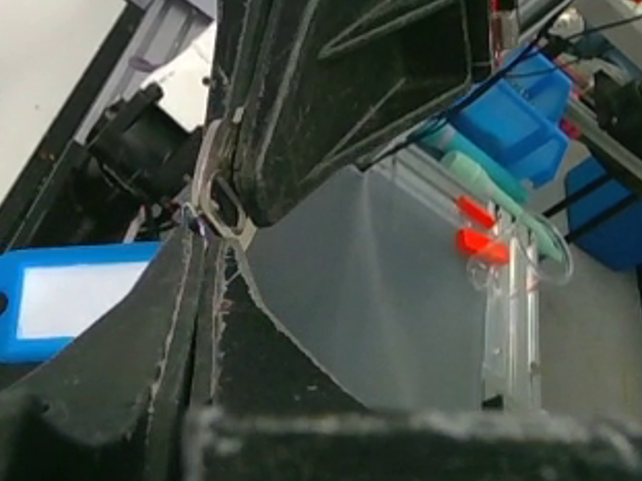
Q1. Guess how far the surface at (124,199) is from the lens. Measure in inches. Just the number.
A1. 26.4

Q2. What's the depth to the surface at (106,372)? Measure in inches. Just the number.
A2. 3.3

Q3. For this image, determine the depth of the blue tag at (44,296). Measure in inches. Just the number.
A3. 5.7

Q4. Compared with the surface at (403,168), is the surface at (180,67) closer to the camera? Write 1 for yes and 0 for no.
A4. 1

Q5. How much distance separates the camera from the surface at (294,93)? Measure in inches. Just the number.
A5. 6.1

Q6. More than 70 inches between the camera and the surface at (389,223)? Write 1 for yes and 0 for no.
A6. 0

